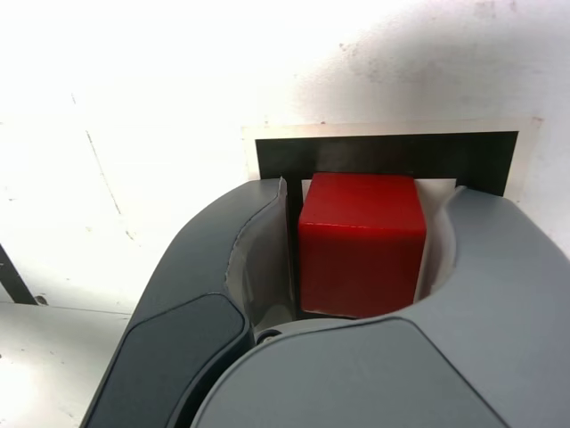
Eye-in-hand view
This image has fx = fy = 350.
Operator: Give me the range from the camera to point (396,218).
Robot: 4.4 inches
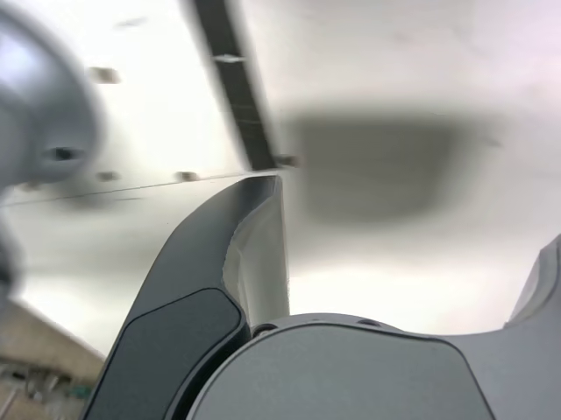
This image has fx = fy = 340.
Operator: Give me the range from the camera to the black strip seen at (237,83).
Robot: 6.5 inches
